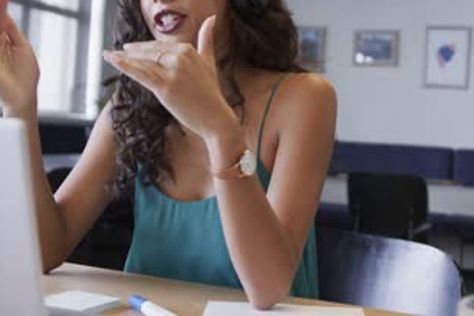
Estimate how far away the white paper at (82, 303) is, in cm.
82.2
